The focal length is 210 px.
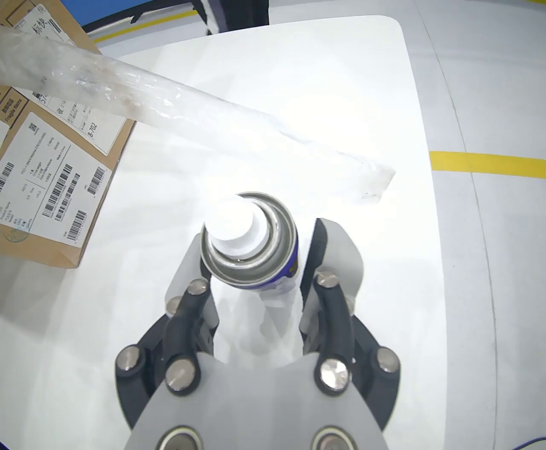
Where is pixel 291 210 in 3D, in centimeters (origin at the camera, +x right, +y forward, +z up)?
(2.2, 19.0, 1.3)

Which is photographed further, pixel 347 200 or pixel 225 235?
pixel 347 200

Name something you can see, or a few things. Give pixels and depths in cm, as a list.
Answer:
- upright spray can (248, 242): 7.3 cm

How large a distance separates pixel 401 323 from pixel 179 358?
15.5cm

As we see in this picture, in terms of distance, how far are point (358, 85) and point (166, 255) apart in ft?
0.898

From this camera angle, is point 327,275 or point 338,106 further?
point 338,106

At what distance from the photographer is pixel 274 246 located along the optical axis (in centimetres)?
7.9

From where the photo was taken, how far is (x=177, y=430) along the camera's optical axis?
4.7cm

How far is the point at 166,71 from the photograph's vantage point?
0.965 ft

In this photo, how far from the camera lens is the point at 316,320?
0.080 meters

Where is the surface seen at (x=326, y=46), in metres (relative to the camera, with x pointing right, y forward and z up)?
(0.078, 0.252, 0.233)

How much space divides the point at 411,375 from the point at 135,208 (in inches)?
11.31

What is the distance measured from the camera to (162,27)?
153.6 centimetres

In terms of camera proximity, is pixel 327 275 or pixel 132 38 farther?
pixel 132 38

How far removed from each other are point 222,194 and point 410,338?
0.197m

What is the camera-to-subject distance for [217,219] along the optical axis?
73mm

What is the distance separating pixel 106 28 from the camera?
1.724 metres

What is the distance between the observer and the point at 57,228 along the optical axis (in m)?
0.191
